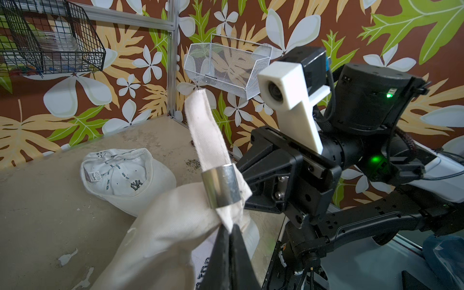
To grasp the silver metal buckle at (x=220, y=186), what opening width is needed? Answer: Roughly 1.8 cm.
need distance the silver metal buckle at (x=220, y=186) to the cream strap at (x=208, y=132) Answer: Estimated: 2.8 cm.
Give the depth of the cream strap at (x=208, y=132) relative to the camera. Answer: Roughly 8.9 cm.
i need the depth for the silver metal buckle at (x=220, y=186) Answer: That's 8.7 cm.
